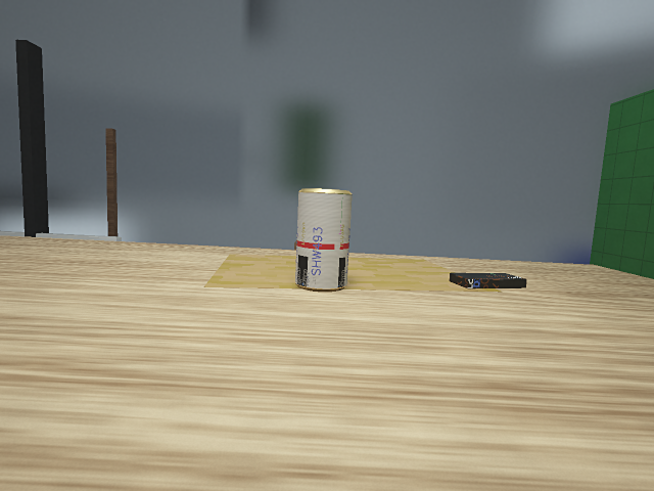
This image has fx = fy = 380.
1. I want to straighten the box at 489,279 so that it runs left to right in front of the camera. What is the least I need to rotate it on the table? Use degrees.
14°
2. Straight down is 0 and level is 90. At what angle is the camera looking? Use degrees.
83°
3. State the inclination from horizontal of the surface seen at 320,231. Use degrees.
90°
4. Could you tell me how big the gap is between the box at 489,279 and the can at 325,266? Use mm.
165 mm
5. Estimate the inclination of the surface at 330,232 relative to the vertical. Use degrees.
0°
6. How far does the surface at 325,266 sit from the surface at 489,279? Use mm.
236 mm
